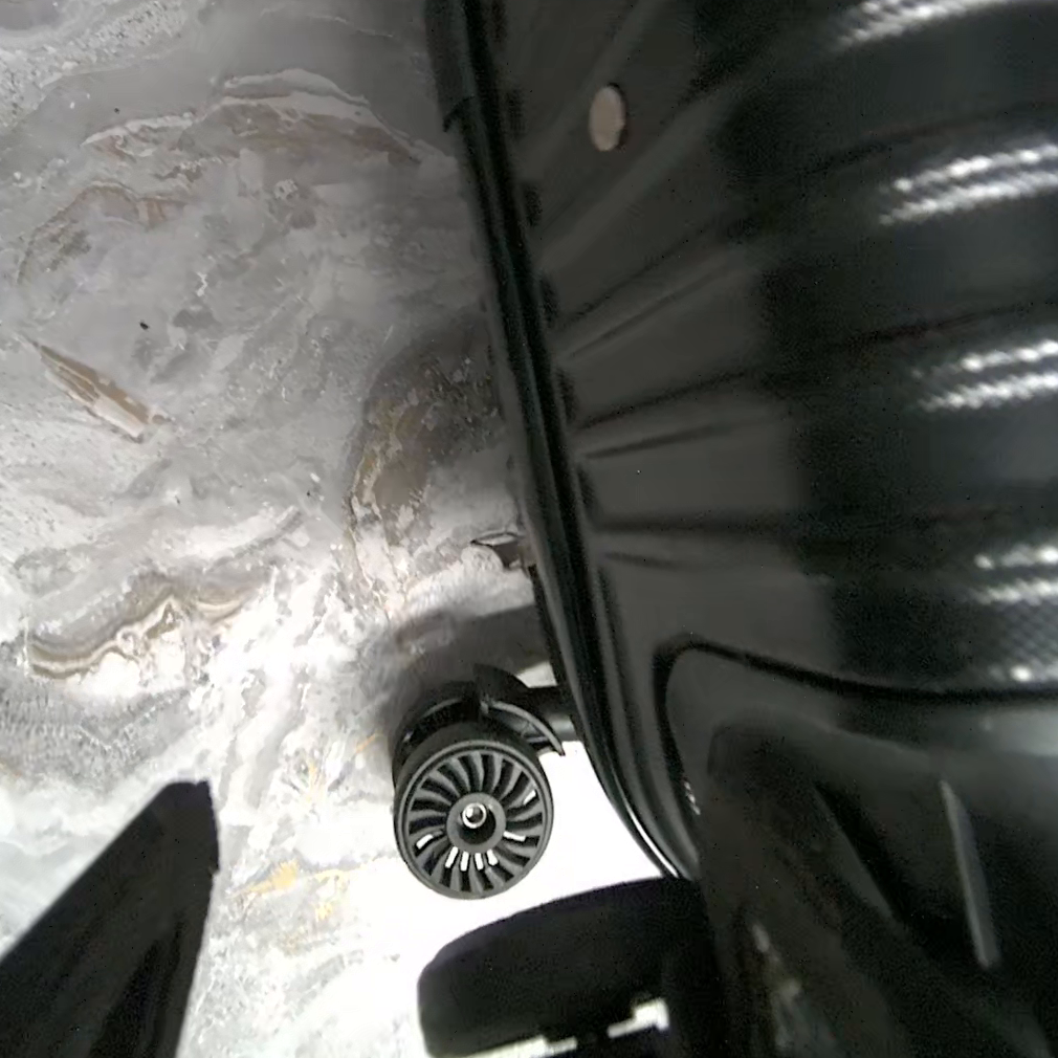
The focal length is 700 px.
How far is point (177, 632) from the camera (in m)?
0.26
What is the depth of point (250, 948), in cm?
25.0
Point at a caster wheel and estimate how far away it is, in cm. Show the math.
Location: (471, 795)
Opposite edges: (472, 721), (472, 898)
Size in the image = 898 - 721 = 177 px
Real size ≈ 5.7 cm
Distance = focal length * real size / size in the image = 700 * 5.7 / 177 = 22.5 cm
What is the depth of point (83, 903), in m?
0.07
